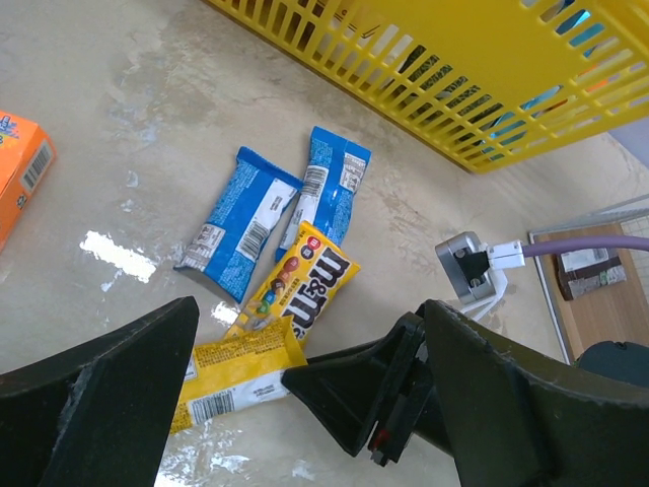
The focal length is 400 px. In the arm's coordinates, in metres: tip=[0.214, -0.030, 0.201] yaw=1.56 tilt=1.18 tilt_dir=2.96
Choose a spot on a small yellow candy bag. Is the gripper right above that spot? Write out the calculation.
Small yellow candy bag: at (233, 374)
Spot straight below the gripper: (227, 341)
Gap right in the picture ~ 0.005 m
Gap up in the picture ~ -0.024 m
Picture right, in the arm's axes = (cos(yaw), sin(yaw)) = (cos(1.56), sin(1.56)) = (0.011, 1.000)
Picture up, in the arm's axes = (-sin(yaw), cos(yaw)) = (-1.000, 0.011)
Move = gap right * picture right + gap up * picture up = 0.005 * (0.011, 1.000) + (-0.024) * (-1.000, 0.011) = (0.024, 0.005) m
Target = tip + move = (0.214, -0.030) + (0.024, 0.005) = (0.238, -0.025) m
Length of the move = sqrt(0.024**2 + 0.005**2) = 0.025 m
Lined up (within 0.02 m)? 0.025 >= 0.02, so no
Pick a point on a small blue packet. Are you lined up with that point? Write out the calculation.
Small blue packet: at (228, 244)
Spot straight below the gripper: (227, 341)
Gap right in the picture ~ -0.006 m
Gap up in the picture ~ 0.075 m
Picture right, in the arm's axes = (cos(yaw), sin(yaw)) = (cos(1.56), sin(1.56)) = (0.011, 1.000)
Picture up, in the arm's axes = (-sin(yaw), cos(yaw)) = (-1.000, 0.011)
Move = gap right * picture right + gap up * picture up = -0.006 * (0.011, 1.000) + 0.075 * (-1.000, 0.011) = (-0.075, -0.005) m
Target = tip + move = (0.214, -0.030) + (-0.075, -0.005) = (0.139, -0.035) m
Length of the move = sqrt((-0.075)**2 + (-0.005)**2) = 0.075 m
Lined up (within 0.02 m)? 0.075 >= 0.02, so no
